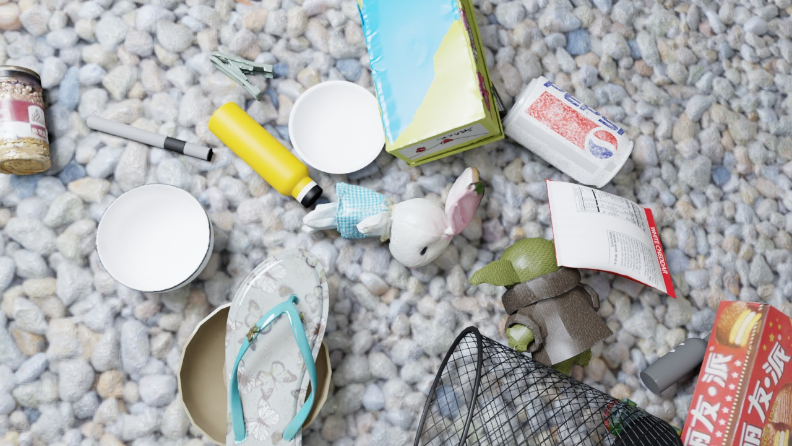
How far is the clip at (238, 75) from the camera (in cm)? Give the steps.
Edge pixels: (210, 55), (261, 95)
True span: about 7.7 cm
Span in pixels = sqrt((261 - 210)^2 + (95 - 55)^2) = 65 px
Focal length: about 570 px
Depth = focal length * true span / span in pixels = 570 * 7.7 / 65 = 67.5 cm
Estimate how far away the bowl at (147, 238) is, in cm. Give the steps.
Edge pixels: (95, 240), (214, 240)
True span: about 12.6 cm
Span in pixels = 214 - 95 = 119 px
Depth = focal length * true span / span in pixels = 570 * 12.6 / 119 = 60.4 cm
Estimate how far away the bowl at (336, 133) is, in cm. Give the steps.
Edge pixels: (288, 127), (382, 127)
True span: about 11.0 cm
Span in pixels = 382 - 288 = 94 px
Depth = focal length * true span / span in pixels = 570 * 11.0 / 94 = 66.7 cm
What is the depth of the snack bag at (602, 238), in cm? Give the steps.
Edge pixels: (546, 180), (675, 296)
True span: about 19.8 cm
Span in pixels = sqrt((675 - 546)^2 + (296 - 180)^2) = 173 px
Depth = focal length * true span / span in pixels = 570 * 19.8 / 173 = 65.2 cm
